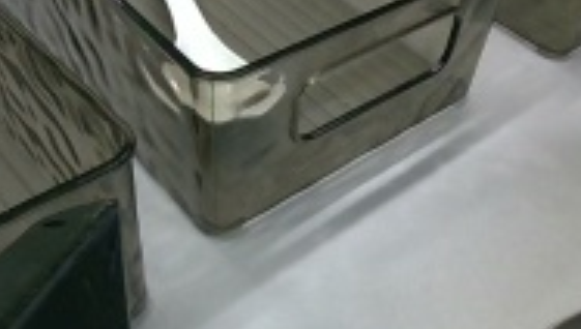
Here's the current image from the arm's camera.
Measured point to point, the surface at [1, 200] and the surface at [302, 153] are 112mm apart.
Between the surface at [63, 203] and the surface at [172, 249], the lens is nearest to the surface at [63, 203].
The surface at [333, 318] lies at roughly 228mm from the camera.
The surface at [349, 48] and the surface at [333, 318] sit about 91mm from each other.
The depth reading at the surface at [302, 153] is 248mm.
